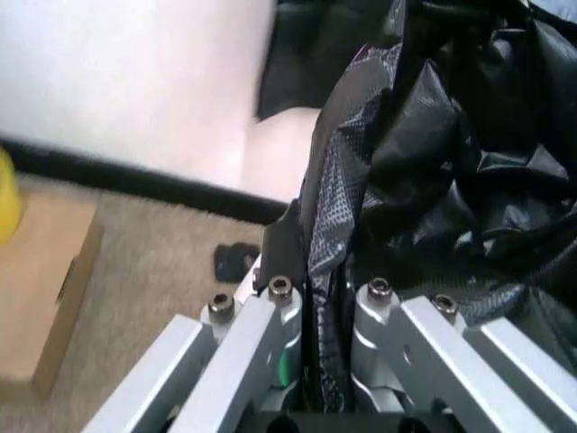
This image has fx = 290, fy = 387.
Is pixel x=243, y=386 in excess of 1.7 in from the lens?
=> Yes
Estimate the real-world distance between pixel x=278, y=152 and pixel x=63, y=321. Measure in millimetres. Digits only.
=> 345
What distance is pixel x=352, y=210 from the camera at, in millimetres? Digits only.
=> 97
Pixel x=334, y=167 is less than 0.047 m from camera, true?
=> No
